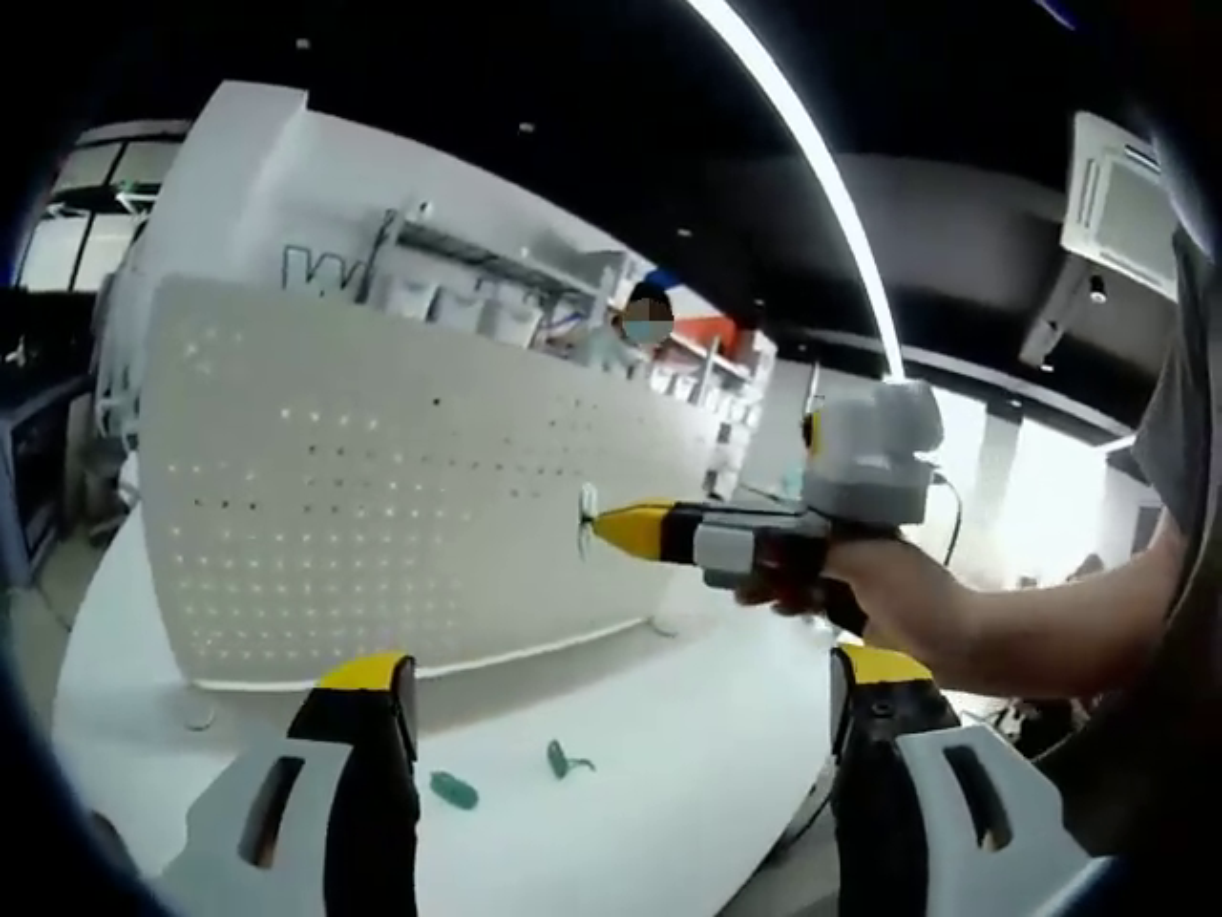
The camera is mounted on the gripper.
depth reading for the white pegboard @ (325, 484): 266 millimeters.
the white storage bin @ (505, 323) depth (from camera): 2166 millimeters.
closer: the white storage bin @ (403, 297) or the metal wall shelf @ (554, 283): The white storage bin.
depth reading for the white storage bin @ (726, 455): 4857 millimeters.
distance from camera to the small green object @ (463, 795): 242 millimeters.
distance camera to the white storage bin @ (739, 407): 4783 millimeters.
